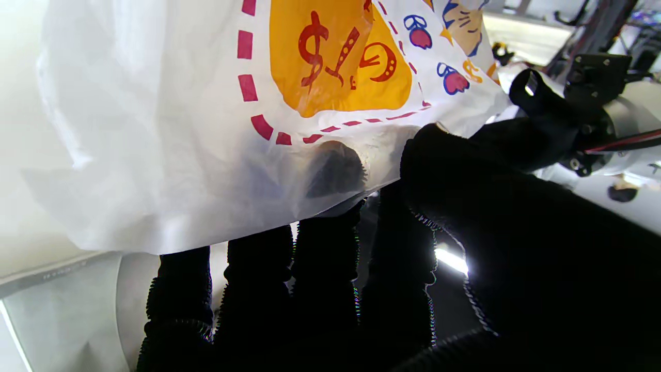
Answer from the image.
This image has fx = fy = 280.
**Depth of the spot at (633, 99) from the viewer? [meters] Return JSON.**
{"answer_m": 0.259}

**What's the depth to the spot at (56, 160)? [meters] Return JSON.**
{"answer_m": 0.353}

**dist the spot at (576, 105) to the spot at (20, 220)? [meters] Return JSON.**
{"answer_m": 0.644}

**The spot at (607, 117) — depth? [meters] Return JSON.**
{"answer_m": 0.259}

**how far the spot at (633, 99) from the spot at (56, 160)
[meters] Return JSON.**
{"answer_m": 0.638}

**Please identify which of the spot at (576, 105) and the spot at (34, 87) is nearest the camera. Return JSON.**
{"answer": "spot at (576, 105)"}

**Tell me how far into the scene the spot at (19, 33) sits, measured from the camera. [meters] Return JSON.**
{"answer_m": 0.301}

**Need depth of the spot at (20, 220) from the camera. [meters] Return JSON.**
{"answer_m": 0.346}

